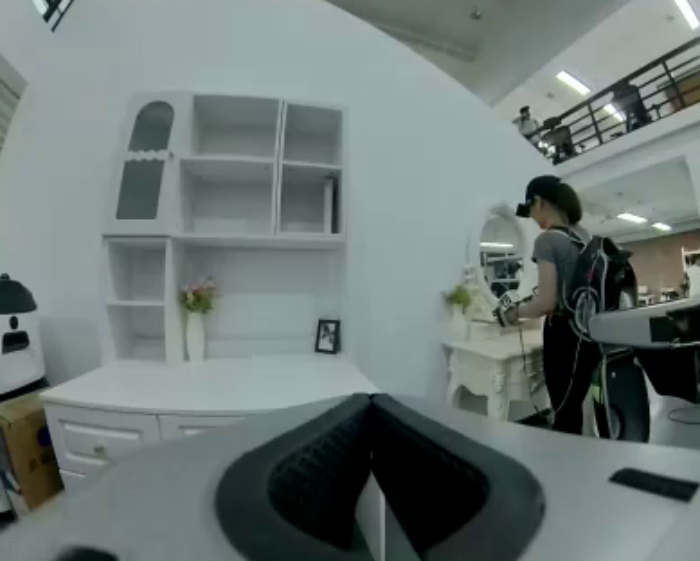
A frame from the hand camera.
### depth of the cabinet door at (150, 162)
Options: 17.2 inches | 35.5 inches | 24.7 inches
35.5 inches

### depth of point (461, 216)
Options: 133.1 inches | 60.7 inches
60.7 inches

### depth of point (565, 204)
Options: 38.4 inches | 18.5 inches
38.4 inches

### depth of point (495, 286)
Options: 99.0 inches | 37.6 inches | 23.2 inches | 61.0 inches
61.0 inches

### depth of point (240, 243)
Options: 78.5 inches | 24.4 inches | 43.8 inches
43.8 inches

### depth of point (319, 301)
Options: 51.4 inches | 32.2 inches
51.4 inches

